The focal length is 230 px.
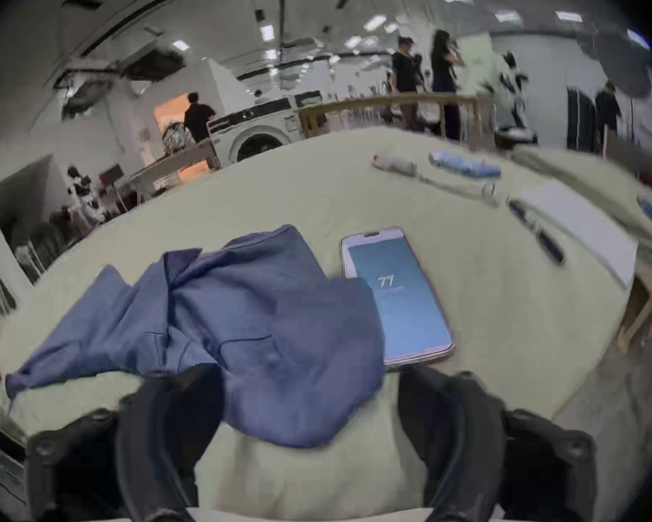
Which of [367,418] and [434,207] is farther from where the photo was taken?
[434,207]

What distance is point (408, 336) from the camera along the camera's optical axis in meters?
0.143

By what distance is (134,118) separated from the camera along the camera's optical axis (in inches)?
147.36

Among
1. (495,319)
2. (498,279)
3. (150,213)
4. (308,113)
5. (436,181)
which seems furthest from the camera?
(308,113)

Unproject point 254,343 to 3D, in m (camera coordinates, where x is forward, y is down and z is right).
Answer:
(0.158, 0.062, -0.054)

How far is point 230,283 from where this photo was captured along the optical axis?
0.211 meters

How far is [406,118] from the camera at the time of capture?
11.736 feet

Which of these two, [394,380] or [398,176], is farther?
[398,176]

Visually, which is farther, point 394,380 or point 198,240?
point 198,240

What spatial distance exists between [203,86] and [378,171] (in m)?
6.760

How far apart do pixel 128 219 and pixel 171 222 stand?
1.816ft

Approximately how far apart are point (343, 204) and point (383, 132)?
0.701 m

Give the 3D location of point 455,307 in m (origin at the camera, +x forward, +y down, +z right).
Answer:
(0.156, 0.035, 0.101)

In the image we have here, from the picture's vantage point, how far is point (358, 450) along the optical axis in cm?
9.9

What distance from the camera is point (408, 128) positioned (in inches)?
141.51

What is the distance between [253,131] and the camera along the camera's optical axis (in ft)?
4.296

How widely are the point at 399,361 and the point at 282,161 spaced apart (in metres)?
0.703

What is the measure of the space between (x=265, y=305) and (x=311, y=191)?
0.270m

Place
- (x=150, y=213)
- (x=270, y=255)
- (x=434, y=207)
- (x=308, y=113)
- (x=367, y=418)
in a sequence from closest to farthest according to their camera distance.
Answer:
(x=367, y=418) < (x=270, y=255) < (x=434, y=207) < (x=150, y=213) < (x=308, y=113)

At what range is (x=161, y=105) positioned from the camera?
13.597 ft

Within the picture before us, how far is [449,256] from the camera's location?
7.80 inches

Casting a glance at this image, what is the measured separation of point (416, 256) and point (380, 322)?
0.086 meters

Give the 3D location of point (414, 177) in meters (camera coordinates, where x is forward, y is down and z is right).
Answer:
(0.374, -0.151, 0.161)
